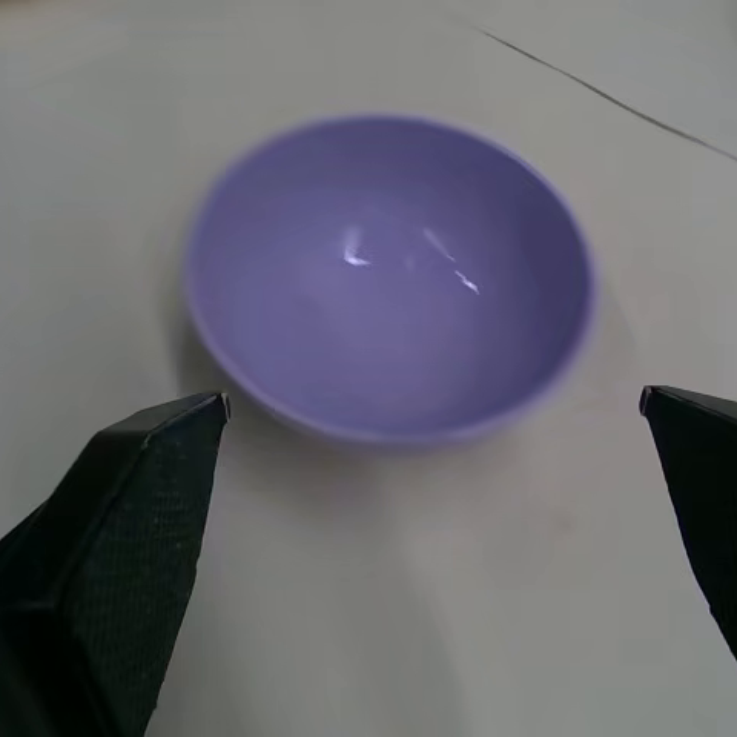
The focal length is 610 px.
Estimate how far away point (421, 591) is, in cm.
19.5
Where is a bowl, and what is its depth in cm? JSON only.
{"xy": [389, 275], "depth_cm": 24.9}
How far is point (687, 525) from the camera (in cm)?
8.8
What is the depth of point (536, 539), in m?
0.21
